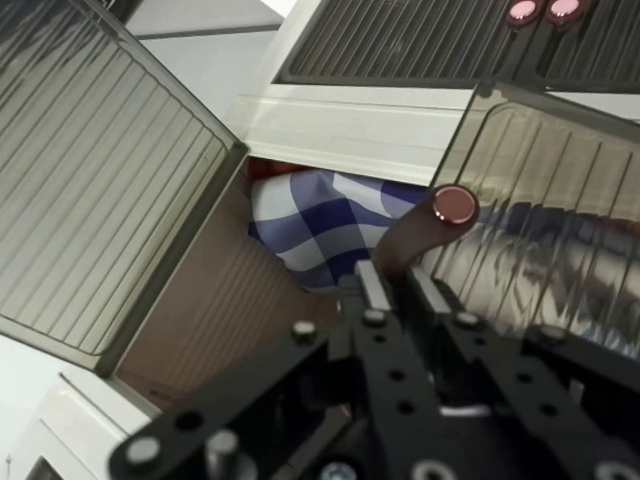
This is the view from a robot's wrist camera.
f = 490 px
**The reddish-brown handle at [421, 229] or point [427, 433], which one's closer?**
point [427, 433]

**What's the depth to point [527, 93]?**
about 27.4 centimeters

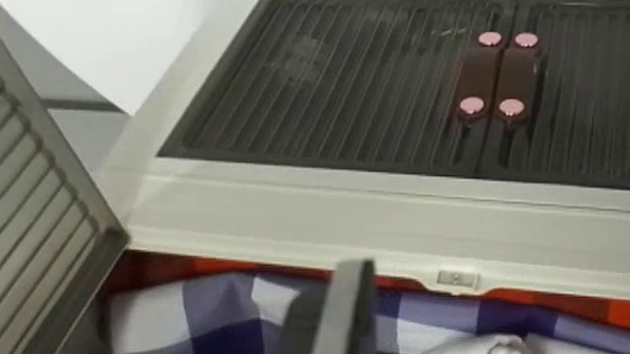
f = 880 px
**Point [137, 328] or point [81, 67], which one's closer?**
point [137, 328]

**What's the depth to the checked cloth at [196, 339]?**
about 52.1 centimeters

